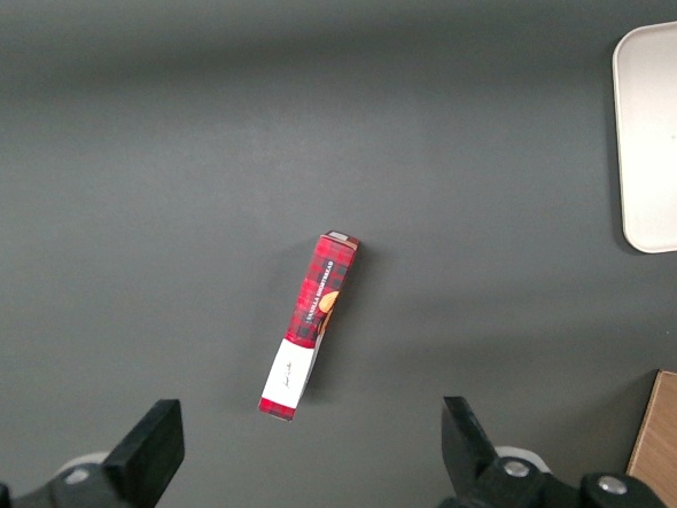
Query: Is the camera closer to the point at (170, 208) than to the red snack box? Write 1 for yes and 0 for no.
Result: 0
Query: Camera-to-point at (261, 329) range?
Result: 0.575 meters.
